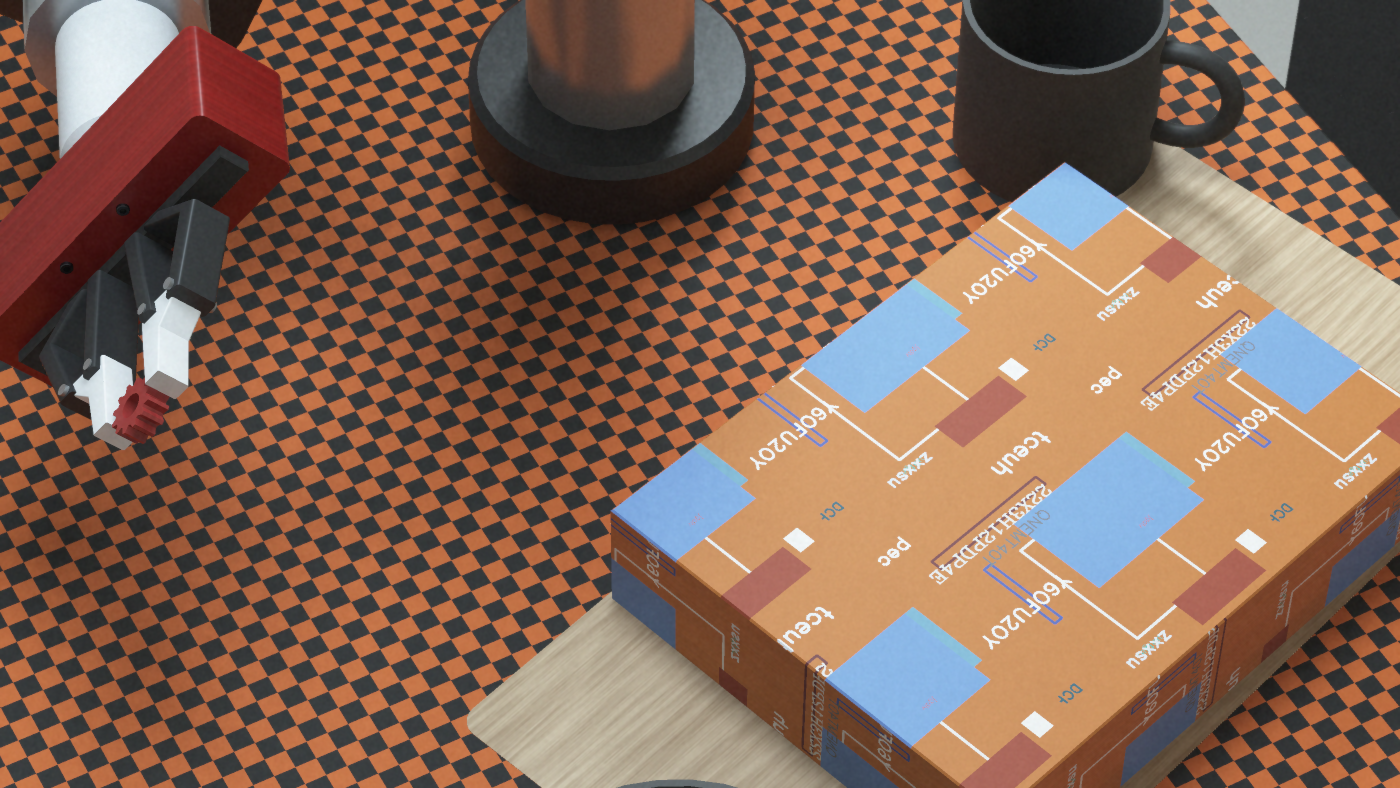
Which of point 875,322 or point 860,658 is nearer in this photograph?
point 860,658

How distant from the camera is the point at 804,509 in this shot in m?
1.586

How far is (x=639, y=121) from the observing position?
1745 mm

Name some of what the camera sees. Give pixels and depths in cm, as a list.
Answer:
- gear [139, 412]: 145.1 cm

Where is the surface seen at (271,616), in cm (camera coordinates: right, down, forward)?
(-16.7, 8.7, 162.2)

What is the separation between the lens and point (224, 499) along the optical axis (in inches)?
65.35

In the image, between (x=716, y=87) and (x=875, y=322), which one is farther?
(x=716, y=87)

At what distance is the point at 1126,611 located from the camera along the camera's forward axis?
1.556 meters

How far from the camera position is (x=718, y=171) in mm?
1758

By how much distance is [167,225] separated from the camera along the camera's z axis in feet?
4.908

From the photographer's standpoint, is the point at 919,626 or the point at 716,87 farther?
the point at 716,87

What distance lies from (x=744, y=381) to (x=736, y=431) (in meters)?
0.093

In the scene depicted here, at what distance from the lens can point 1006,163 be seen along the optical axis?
1.752 meters

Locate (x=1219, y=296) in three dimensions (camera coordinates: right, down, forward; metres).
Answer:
(0.207, -0.039, 1.658)

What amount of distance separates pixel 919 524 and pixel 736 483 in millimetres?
72

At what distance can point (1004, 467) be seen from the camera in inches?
63.00

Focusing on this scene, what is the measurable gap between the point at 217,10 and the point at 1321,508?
18.74 inches

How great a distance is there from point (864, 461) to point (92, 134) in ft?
1.046
